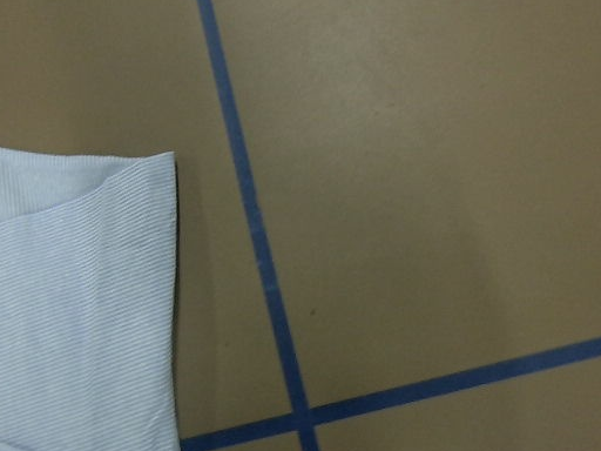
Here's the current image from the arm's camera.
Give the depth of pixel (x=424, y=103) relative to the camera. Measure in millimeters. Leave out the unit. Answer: 340
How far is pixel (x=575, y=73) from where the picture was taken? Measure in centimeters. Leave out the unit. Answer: 33.4
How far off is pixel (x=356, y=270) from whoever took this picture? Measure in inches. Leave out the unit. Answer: 12.7
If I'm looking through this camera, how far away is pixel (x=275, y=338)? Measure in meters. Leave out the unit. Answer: 0.321
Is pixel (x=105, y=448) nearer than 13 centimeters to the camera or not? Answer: No
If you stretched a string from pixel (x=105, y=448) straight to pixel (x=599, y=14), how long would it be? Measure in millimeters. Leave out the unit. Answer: 394
